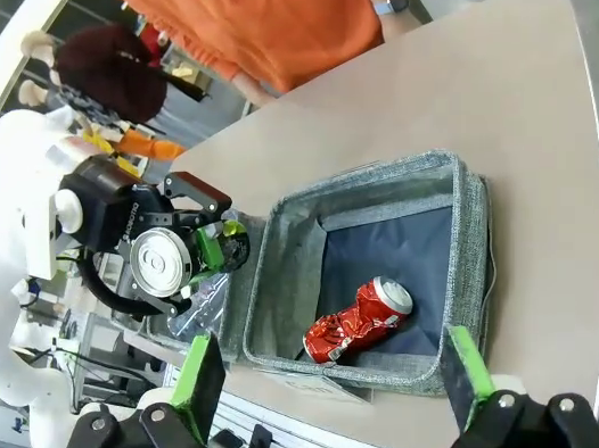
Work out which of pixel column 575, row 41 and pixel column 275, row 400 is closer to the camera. pixel column 575, row 41
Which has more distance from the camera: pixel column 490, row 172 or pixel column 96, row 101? pixel column 96, row 101
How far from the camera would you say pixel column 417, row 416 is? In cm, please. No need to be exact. 38 centimeters
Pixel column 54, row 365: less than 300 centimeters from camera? yes
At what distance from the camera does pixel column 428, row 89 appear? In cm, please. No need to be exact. 53 centimeters
